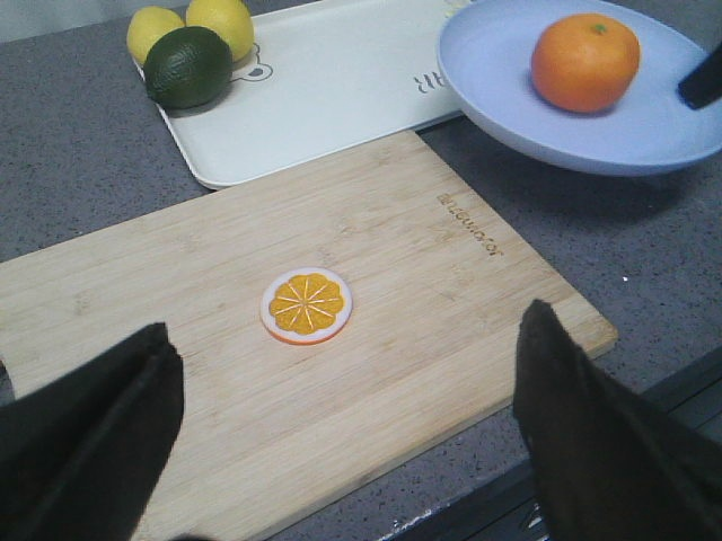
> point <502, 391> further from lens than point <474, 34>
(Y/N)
N
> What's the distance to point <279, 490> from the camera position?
about 27.2 cm
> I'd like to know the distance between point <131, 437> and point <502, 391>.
about 25.5 cm
